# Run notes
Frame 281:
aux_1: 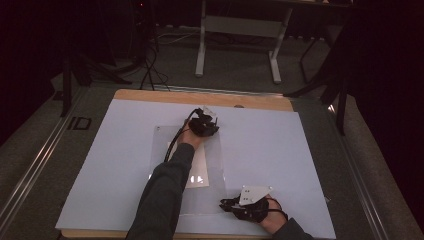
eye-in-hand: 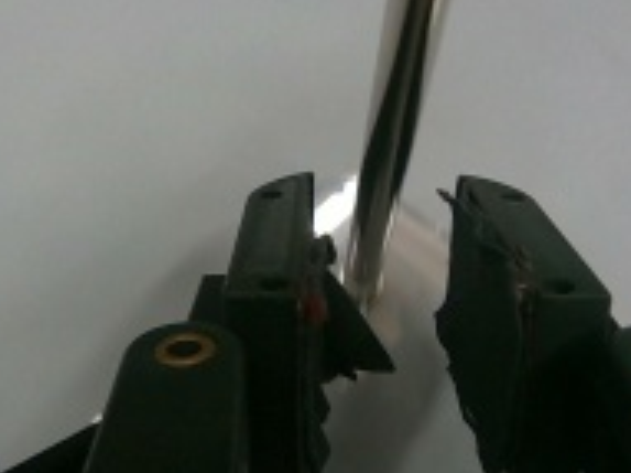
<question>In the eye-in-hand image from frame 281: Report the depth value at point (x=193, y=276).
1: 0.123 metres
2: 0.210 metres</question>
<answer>1</answer>
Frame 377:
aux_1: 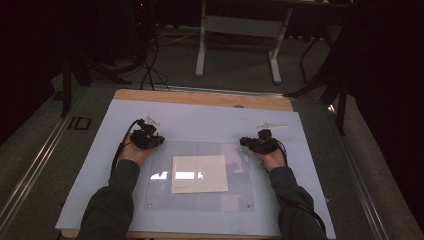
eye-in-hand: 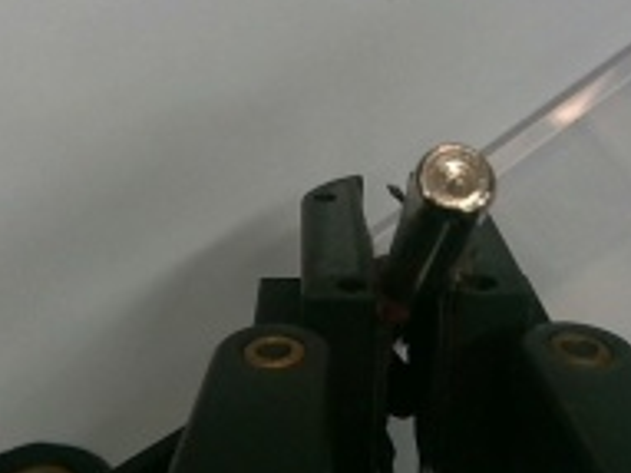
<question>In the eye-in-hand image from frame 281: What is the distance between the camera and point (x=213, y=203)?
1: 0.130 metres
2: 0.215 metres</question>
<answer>1</answer>
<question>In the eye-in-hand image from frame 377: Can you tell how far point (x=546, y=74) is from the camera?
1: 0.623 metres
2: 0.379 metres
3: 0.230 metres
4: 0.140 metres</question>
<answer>4</answer>
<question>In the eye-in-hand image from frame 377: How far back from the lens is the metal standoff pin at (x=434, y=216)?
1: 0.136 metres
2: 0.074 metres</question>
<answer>2</answer>
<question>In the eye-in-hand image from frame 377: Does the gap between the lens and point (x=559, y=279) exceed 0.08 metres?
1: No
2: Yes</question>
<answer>2</answer>
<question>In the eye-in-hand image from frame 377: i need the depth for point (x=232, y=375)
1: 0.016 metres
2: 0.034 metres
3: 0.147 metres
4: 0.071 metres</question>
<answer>4</answer>
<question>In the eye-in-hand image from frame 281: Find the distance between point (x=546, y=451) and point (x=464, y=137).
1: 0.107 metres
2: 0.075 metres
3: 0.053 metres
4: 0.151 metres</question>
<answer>2</answer>
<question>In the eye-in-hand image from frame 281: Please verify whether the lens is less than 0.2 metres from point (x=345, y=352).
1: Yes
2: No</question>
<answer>1</answer>
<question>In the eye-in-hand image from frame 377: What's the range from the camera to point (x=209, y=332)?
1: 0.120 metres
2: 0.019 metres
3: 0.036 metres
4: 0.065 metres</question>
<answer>1</answer>
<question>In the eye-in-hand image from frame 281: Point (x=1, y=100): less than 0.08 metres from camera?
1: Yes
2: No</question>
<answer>2</answer>
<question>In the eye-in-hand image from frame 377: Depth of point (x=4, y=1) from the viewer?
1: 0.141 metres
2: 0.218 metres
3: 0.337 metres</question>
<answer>1</answer>
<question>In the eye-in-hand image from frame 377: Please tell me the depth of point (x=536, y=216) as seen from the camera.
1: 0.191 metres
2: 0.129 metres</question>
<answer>2</answer>
